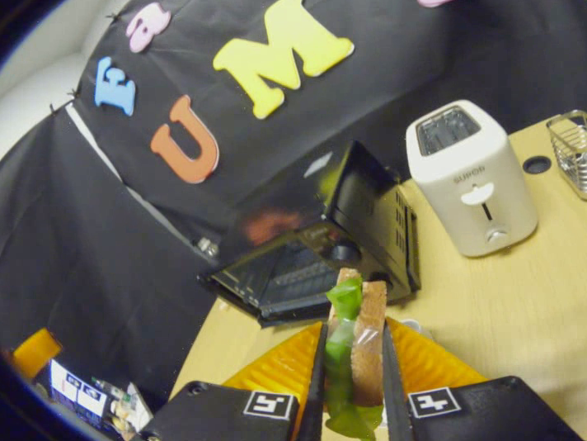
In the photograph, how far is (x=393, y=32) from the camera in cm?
41.0

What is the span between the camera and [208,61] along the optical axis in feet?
2.133

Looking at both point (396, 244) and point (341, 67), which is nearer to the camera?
point (396, 244)

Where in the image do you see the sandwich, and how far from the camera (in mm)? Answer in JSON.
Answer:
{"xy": [356, 345], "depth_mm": 113}

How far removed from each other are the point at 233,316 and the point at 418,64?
876mm

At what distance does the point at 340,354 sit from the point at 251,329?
0.536 meters

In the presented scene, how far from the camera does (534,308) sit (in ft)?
0.589

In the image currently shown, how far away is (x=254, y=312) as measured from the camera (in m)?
0.468

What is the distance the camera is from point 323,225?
244 mm

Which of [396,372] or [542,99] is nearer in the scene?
[396,372]

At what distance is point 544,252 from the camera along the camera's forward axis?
0.212m

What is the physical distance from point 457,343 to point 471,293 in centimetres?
7.8

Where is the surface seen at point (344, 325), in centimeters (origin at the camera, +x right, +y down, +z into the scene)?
(2.4, 6.2, 12.6)

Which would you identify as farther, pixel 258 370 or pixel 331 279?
pixel 331 279

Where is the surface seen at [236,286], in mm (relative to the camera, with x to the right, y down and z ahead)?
(-108, 135, 461)

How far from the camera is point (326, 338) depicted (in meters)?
0.123

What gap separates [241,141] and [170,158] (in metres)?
0.304

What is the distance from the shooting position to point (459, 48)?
1.198ft
